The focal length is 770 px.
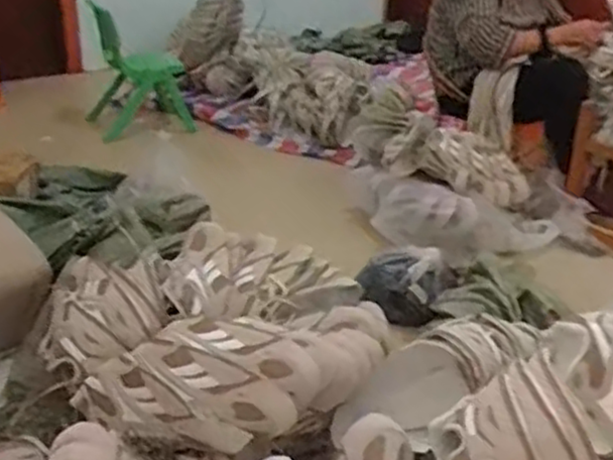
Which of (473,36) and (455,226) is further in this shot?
(473,36)

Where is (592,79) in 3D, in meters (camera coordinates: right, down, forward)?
(0.872, -0.460, 2.327)

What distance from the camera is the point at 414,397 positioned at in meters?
1.18

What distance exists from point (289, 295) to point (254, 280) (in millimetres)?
66

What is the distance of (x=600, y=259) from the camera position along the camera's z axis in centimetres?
216.9

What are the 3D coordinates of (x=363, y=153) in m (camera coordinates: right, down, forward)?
(0.189, -0.253, 2.541)

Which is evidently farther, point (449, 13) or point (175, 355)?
point (449, 13)

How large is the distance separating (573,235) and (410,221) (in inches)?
18.50

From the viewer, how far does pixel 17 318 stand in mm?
1409

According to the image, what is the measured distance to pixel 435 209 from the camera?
2122 mm

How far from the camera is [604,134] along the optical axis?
7.334 feet

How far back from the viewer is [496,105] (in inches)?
94.43

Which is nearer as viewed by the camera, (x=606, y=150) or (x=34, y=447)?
(x=34, y=447)

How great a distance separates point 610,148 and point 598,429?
1459mm

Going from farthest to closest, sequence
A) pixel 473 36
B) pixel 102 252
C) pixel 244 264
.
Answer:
pixel 473 36 > pixel 102 252 > pixel 244 264

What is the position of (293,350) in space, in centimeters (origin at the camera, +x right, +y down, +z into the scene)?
(-1.8, 17.4, 110.6)

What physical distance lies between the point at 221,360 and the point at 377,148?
155.4 cm

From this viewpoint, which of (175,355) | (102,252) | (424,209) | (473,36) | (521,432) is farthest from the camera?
(473,36)

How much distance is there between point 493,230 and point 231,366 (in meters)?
1.30

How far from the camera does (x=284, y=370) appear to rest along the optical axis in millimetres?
1092

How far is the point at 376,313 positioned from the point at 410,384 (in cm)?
18.8

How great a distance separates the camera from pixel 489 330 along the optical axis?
118.1 centimetres

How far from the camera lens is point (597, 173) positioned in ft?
7.52
